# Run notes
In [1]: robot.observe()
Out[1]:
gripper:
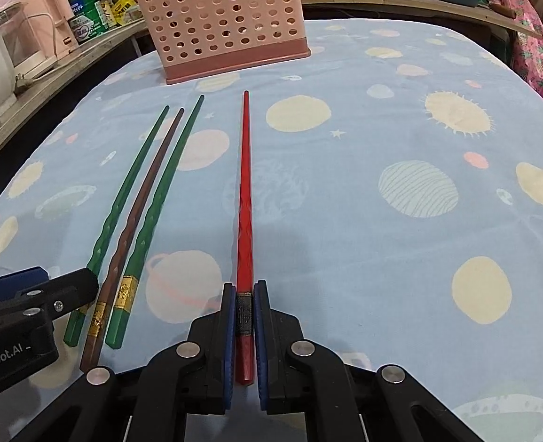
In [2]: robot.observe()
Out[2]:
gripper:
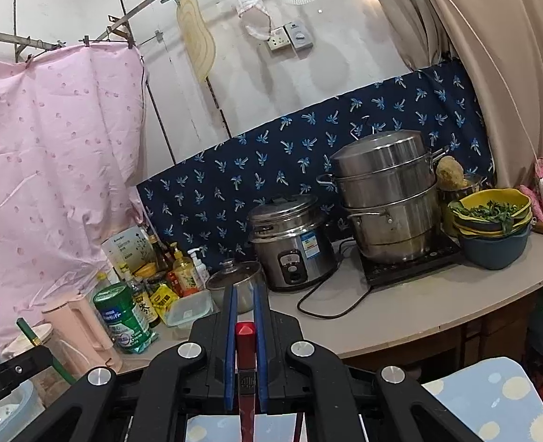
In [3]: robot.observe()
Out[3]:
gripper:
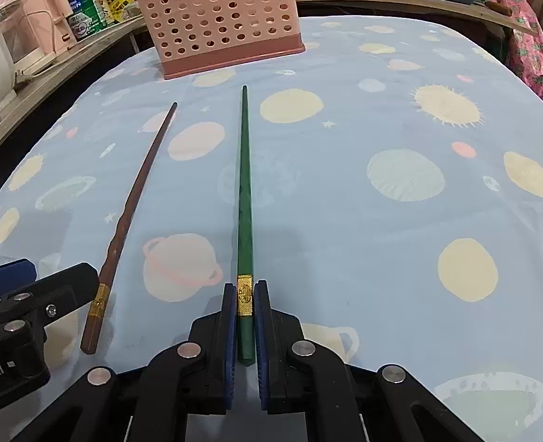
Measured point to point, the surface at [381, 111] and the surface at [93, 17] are 92.4 cm apart.
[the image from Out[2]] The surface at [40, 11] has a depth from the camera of 76.6 cm.
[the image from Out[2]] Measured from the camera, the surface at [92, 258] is 91.9 cm away.
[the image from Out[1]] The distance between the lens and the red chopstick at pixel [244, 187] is 17.3 cm.
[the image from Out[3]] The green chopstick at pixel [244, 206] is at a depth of 16.0 cm.
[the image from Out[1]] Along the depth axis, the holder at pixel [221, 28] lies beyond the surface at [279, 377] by 20.7 cm.
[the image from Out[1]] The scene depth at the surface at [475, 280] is 11.2 cm.
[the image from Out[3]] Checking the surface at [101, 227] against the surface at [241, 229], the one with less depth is the surface at [241, 229].
